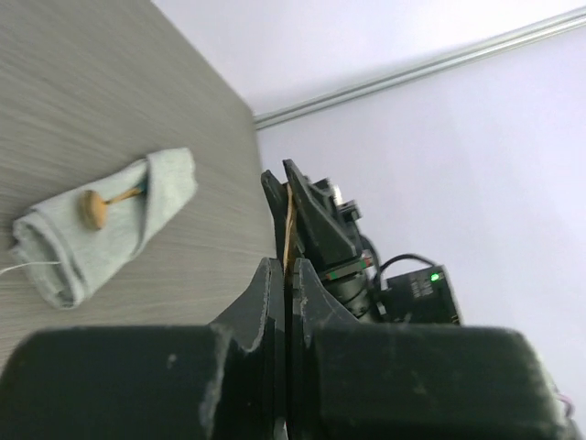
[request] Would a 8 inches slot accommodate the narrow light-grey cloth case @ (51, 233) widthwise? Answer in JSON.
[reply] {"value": true}
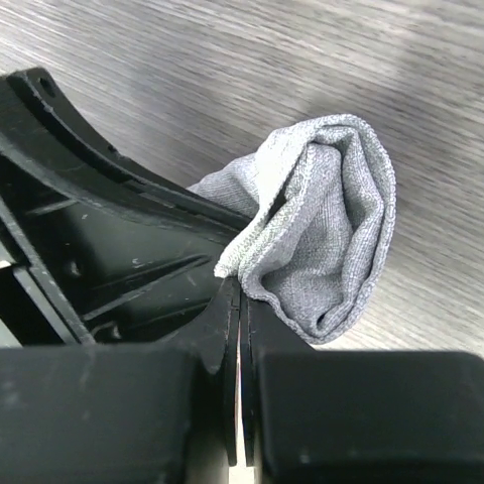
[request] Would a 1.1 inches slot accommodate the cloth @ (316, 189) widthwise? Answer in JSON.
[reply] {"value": false}
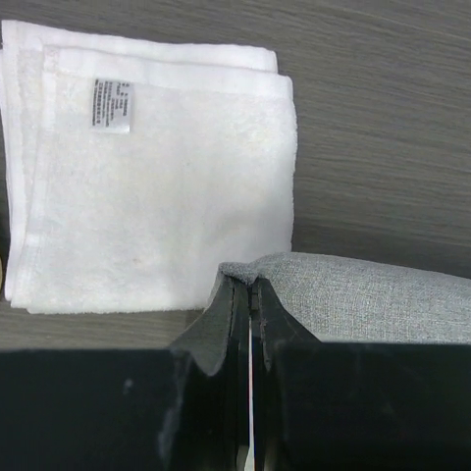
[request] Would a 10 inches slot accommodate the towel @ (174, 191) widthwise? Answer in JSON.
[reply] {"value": true}
